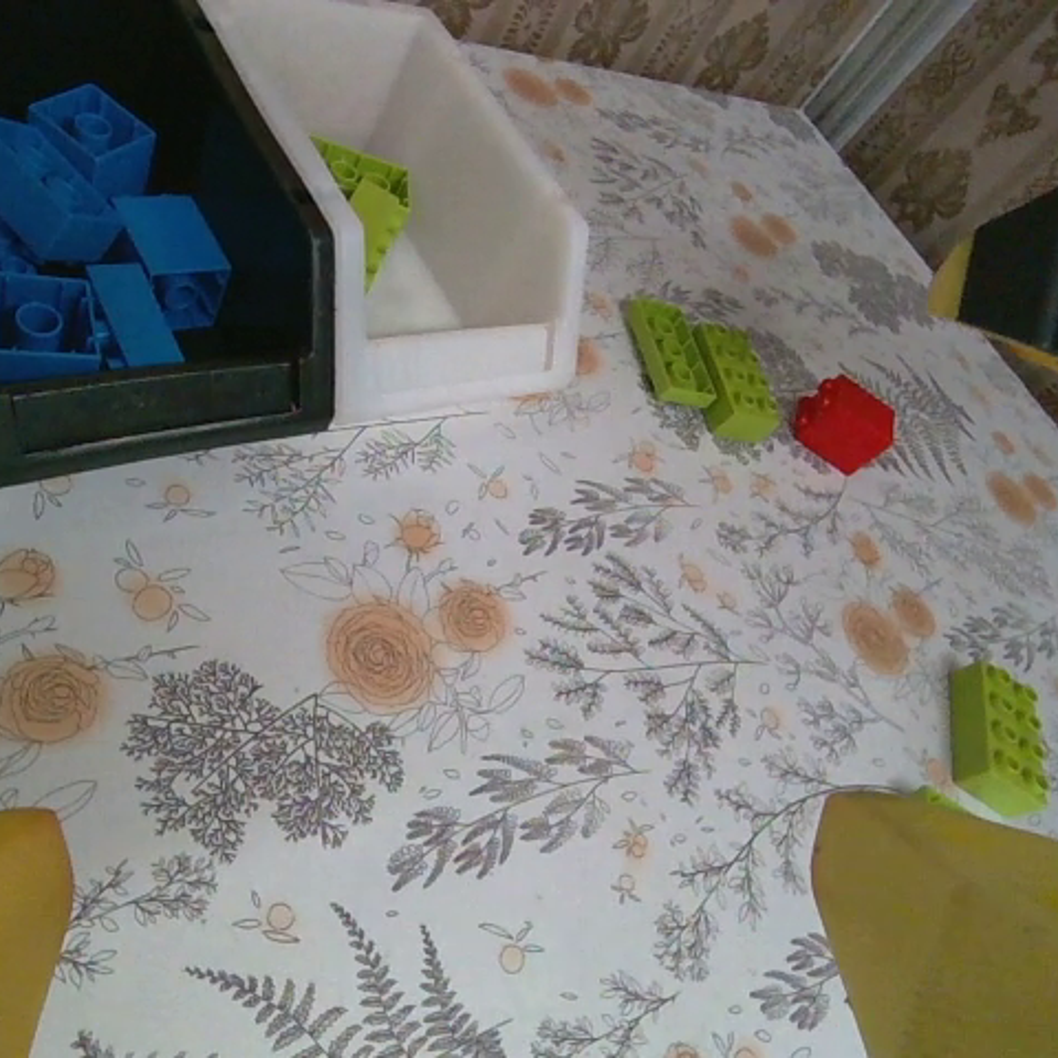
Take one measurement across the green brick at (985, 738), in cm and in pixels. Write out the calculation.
True span ≈ 4.1 cm
Edge pixels: (954, 740), (1042, 737)
Span in pixels = √((1042 - 954)² + (740 - 737)²) = 88 px
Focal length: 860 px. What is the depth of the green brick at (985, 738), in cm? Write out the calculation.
Depth = focal length · true span / span in pixels = 860 · 4.1 / 88 = 40.1 cm
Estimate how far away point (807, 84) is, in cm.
75.9
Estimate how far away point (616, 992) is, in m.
0.268
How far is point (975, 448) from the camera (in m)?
0.560
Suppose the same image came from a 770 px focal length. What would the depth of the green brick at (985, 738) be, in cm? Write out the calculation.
Depth = focal length · true span / span in pixels = 770 · 4.1 / 88 = 35.9 cm
